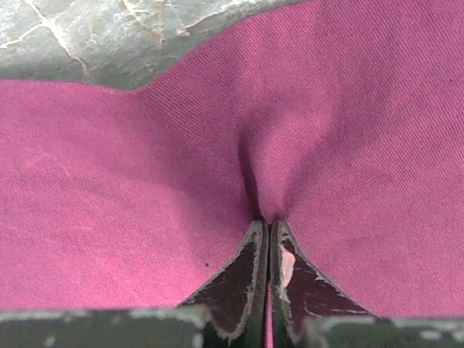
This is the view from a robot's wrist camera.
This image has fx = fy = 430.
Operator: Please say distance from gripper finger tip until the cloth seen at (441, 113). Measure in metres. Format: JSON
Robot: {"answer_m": 0.067}
